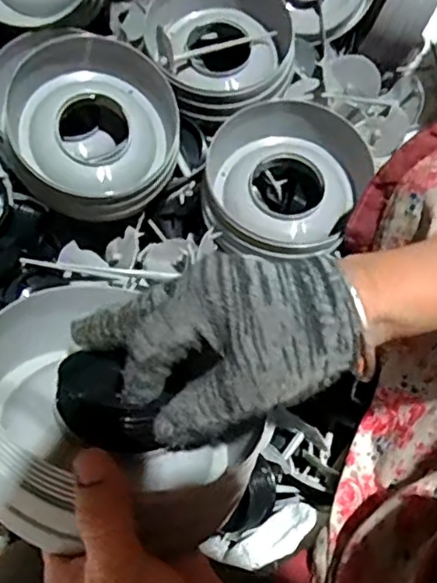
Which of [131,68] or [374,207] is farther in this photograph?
[131,68]

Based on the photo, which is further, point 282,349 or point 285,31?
point 285,31

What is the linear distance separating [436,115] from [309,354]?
54.9 centimetres

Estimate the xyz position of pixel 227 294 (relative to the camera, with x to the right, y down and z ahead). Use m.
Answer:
(0.004, 0.003, 0.273)

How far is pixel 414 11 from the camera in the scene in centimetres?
71.4

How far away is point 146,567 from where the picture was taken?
24.5cm

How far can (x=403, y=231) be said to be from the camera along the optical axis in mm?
489

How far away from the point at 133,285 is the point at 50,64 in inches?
8.94

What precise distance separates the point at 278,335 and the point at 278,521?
0.969 ft

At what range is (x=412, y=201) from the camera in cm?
48.3

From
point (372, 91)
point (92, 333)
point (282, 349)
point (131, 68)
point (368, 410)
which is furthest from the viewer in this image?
point (372, 91)

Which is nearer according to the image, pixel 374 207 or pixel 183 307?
pixel 183 307

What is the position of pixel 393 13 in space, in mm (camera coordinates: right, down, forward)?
(190, -294, 710)

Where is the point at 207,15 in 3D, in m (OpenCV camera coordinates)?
(-0.012, -0.302, 0.739)

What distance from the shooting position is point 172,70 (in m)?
0.683

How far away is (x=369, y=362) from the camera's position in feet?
0.959

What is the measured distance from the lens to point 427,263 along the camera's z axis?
0.299 metres

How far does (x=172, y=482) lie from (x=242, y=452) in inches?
2.35

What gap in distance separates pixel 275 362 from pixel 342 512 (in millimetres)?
246

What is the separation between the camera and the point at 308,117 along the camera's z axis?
63.0cm

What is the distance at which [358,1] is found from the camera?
31.28 inches

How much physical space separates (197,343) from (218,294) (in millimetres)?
27

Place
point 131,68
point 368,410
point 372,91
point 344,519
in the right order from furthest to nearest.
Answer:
point 372,91
point 131,68
point 368,410
point 344,519
